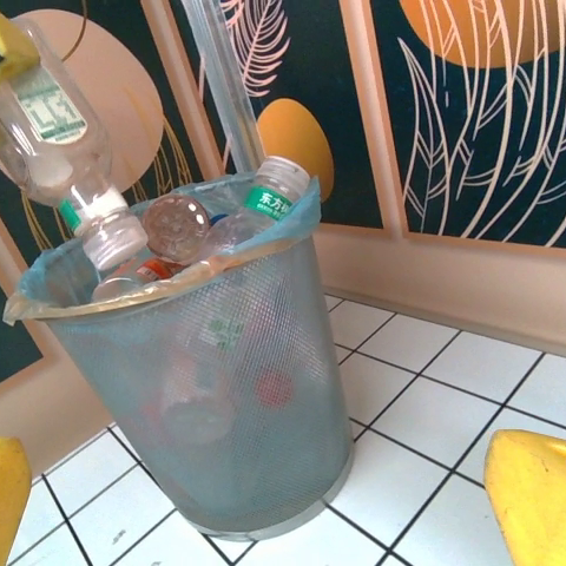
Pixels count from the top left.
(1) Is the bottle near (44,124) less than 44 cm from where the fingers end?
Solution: Yes
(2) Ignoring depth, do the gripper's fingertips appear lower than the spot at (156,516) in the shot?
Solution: No.
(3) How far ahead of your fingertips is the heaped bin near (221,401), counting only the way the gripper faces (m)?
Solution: About 0.204 m.
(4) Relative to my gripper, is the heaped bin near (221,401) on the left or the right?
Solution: It's left for the heaped bin near (221,401).
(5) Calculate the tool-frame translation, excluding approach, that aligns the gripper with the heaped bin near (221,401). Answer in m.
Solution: Shift 0.020 m left and 0.157 m down.
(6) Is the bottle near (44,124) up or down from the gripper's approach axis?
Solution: Shift up.
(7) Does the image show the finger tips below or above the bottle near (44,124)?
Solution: The finger tips appear below the bottle near (44,124) in the image.
